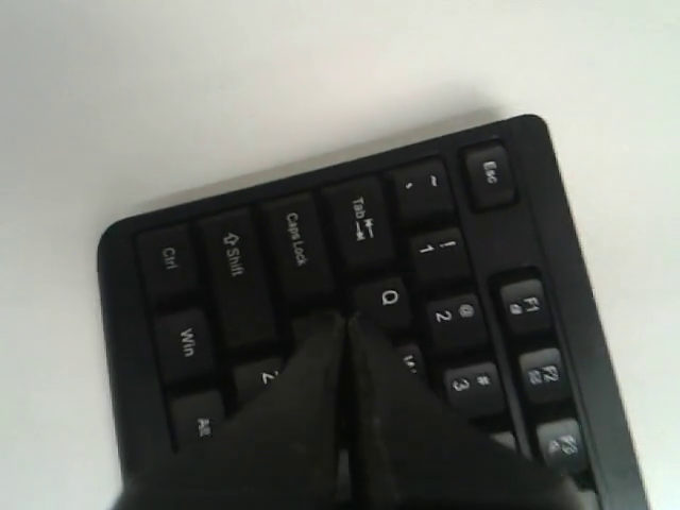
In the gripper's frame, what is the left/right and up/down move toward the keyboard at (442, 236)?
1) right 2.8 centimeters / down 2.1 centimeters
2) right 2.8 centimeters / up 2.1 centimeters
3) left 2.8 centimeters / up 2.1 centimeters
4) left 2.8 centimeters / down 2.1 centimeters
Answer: 2) right 2.8 centimeters / up 2.1 centimeters
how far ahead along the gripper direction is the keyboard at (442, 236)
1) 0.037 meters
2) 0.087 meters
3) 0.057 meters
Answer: 1) 0.037 meters
